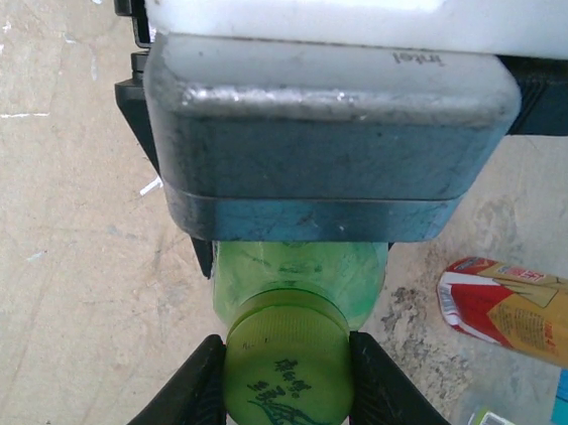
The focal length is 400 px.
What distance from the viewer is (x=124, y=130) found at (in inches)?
9.64

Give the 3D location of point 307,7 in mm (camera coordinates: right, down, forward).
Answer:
(2, -21, 40)

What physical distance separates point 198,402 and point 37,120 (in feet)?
0.708

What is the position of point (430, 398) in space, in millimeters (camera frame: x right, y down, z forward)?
(150, 191, 400)

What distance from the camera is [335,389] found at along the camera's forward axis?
8.6cm

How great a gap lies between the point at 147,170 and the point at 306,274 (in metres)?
0.183

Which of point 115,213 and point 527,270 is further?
point 527,270

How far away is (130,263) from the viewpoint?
253mm

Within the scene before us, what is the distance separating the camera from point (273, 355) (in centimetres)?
8.6

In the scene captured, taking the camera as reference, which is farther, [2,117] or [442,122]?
[2,117]

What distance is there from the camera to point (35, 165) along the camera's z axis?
0.224 metres

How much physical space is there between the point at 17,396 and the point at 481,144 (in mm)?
282

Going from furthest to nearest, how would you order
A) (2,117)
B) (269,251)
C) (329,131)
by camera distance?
(2,117) → (269,251) → (329,131)

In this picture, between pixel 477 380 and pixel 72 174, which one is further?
pixel 477 380

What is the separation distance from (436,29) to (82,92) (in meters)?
0.239

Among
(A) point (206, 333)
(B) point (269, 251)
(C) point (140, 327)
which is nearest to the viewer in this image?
(B) point (269, 251)

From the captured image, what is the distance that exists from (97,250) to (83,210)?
0.084 feet

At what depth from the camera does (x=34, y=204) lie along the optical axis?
225 mm

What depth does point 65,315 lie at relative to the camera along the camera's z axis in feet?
0.776

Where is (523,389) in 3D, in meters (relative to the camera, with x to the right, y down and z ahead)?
(0.294, 0.218, 0.479)

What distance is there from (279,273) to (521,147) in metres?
0.435

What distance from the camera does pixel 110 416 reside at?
0.253 m

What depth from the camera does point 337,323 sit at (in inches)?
3.74
